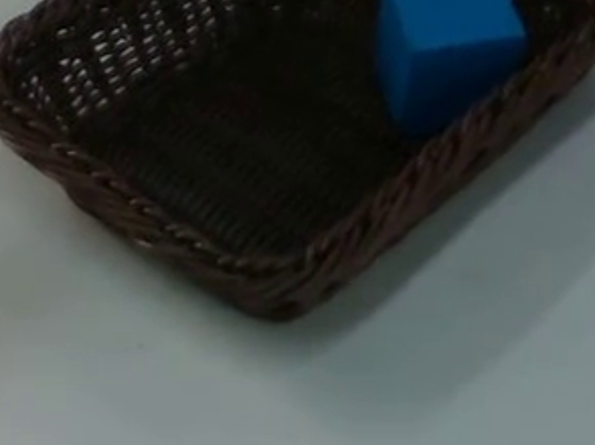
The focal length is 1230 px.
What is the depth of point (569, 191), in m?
0.536
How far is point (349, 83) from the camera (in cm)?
57.9
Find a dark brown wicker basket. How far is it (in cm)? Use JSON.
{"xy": [191, 87], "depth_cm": 58.2}
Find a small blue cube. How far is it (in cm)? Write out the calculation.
Location: (452, 33)
Opposite edges: (378, 65), (518, 18)
Size in the image = sqrt((518 - 378)**2 + (65 - 18)**2) = 148 px
True size ~ 6.7 cm
Depth = focal length * true size / size in the image = 1230 * 6.7 / 148 = 55.7 cm
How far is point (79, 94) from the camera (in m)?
0.552
